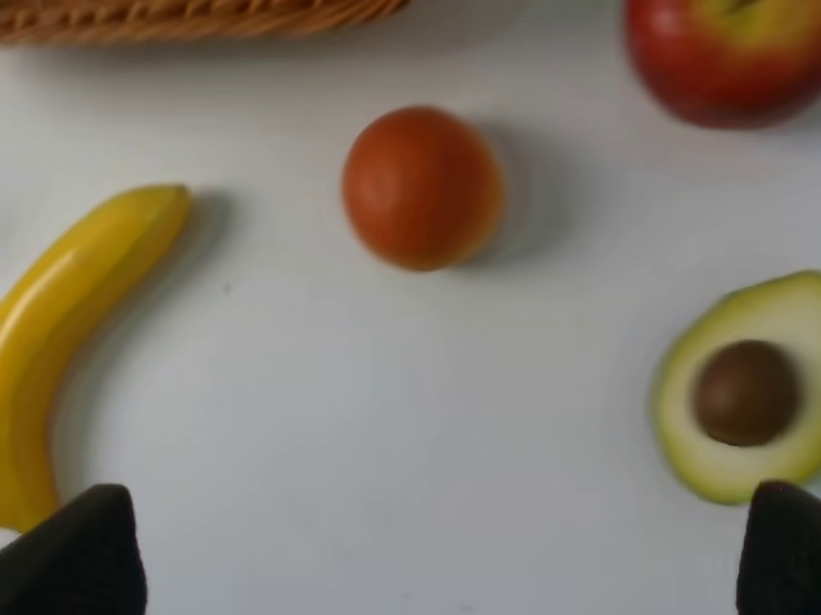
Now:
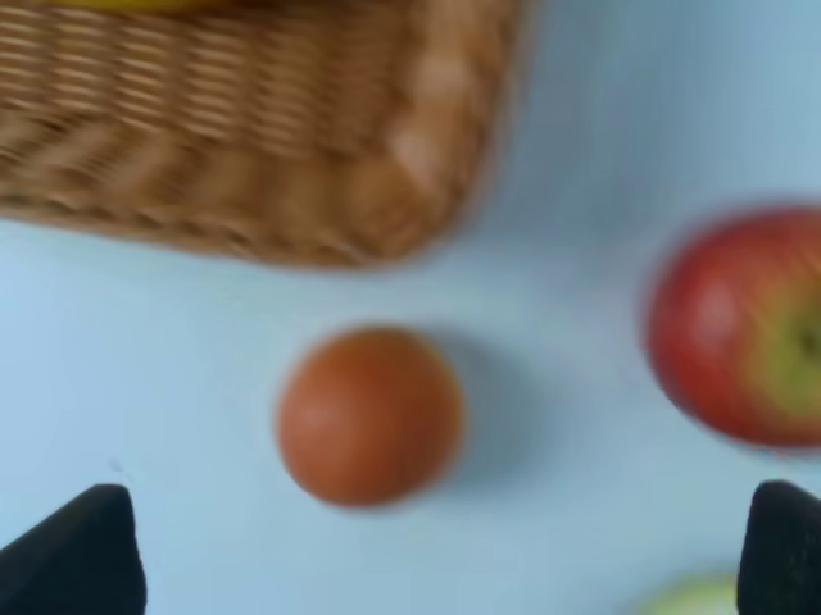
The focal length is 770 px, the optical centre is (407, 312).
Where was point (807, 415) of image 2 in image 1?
[774, 57]
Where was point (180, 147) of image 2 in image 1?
out of view
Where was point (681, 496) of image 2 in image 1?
[714, 236]
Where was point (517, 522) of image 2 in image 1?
[566, 285]
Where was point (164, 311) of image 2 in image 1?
[253, 152]
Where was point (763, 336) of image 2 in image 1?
out of view
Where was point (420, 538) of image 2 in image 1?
[482, 314]
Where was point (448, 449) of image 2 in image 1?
[485, 192]
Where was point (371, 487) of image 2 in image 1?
[419, 217]
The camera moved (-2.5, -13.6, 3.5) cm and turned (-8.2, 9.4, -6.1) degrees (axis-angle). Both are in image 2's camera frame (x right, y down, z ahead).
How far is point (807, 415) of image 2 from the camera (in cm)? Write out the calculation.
Same point in image 1: (774, 57)
Lens distortion: small
Without the rotation = (774, 57) rotated by (8.2, -9.4, 6.1) degrees = (674, -16)
Disparity in y = -16 - 415 = -431 px
Pixels from centre = -16 - 312 = -328 px
Depth = (focal length · move down - pixels from centre · move ahead) / disparity = (770 · (-13.6) - (-328) · 3.5) / (-431) = (-10472 - (-1148)) / (-431) = -9324 / (-431) = 21.6 cm
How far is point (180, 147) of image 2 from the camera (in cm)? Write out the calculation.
Same point in image 1: out of view, so can't triangulate
Estimated depth ≈ 25.8 cm
